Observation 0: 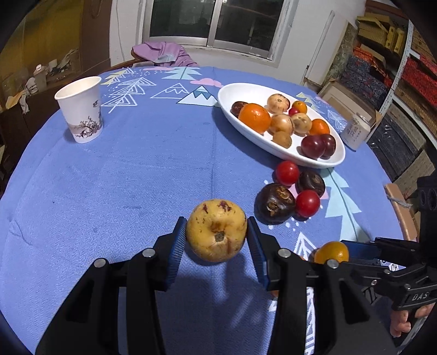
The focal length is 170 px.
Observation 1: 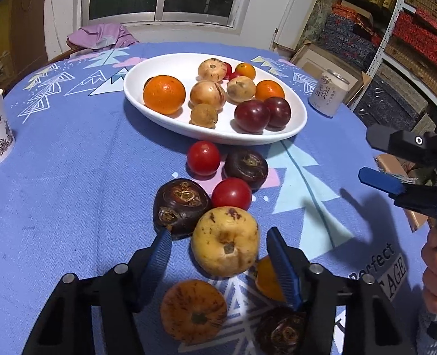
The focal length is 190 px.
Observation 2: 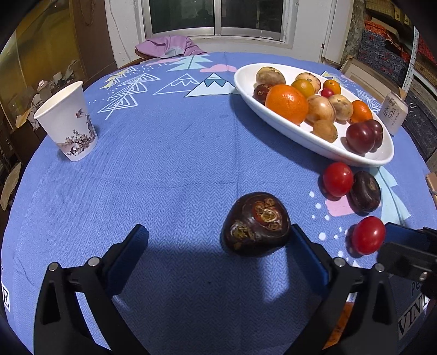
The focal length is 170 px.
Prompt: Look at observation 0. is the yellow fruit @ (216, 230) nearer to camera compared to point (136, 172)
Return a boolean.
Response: true

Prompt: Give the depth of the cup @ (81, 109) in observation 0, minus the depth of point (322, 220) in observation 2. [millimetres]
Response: 35 millimeters

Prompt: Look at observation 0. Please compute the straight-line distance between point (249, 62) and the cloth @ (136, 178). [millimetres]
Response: ~1393 millimeters

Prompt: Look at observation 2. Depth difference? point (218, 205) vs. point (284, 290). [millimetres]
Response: ~39 millimeters

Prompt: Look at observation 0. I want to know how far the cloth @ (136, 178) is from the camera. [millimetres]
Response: ~170 millimeters

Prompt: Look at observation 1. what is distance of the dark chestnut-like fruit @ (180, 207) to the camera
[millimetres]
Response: ~127 millimeters

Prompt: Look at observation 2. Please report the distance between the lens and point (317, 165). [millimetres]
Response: ~149 millimeters

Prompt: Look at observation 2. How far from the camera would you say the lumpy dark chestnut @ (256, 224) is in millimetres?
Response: ~91 millimeters

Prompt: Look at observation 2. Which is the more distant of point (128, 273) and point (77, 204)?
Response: point (77, 204)

